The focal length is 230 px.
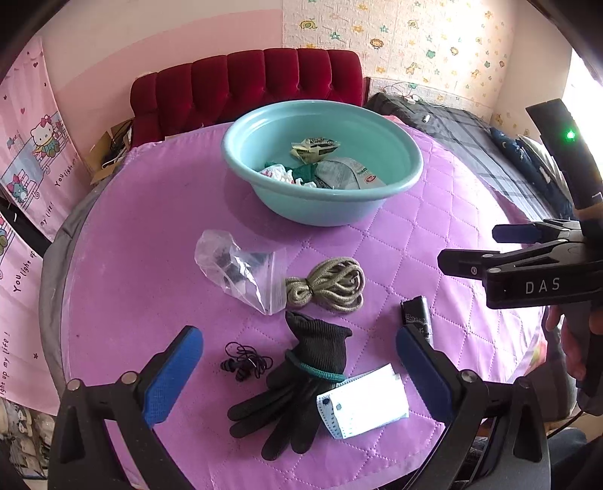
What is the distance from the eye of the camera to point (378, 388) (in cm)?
18.1

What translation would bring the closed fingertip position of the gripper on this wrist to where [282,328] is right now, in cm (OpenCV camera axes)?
(-1.5, 3.6, 10.6)

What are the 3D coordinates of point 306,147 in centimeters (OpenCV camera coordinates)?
(1.5, -17.9, 33.4)

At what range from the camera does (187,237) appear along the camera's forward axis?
0.959ft

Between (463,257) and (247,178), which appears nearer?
(463,257)

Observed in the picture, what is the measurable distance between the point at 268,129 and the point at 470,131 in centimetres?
158.8

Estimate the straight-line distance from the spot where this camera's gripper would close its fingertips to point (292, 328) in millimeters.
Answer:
67

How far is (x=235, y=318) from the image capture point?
0.786ft

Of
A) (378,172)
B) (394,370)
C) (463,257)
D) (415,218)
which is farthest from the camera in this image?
(378,172)

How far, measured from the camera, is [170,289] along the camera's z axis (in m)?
0.252

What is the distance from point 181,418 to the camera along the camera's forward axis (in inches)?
6.93

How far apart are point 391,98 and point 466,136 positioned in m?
0.543

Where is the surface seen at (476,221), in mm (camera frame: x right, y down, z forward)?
(313, -68, 311)

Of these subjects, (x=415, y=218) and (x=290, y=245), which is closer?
(x=290, y=245)

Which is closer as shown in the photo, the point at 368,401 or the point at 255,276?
the point at 368,401

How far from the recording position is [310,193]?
204mm

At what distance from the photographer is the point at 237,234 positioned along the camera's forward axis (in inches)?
11.71

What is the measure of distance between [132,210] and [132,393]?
1.197ft

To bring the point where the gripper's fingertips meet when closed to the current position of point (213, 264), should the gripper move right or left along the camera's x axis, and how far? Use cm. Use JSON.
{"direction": "left", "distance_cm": 7.8}

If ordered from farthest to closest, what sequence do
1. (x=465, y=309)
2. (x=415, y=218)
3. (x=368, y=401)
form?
(x=415, y=218) > (x=465, y=309) > (x=368, y=401)

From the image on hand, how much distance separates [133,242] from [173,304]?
0.133 m

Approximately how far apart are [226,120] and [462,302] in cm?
118.9

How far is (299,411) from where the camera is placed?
166mm

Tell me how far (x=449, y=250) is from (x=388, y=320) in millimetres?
126

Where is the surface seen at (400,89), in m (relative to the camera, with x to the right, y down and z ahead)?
(0.686, -1.139, 1.118)

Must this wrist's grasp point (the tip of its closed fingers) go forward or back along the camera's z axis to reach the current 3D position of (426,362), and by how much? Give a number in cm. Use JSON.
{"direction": "back", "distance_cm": 5.3}

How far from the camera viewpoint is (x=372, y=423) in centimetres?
15.1
